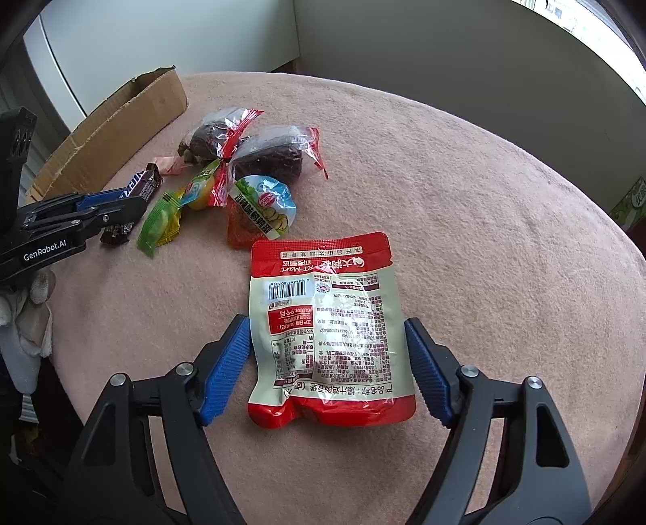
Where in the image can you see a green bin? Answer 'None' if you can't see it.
None
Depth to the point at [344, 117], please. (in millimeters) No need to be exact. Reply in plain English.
Maybe 195 millimeters.
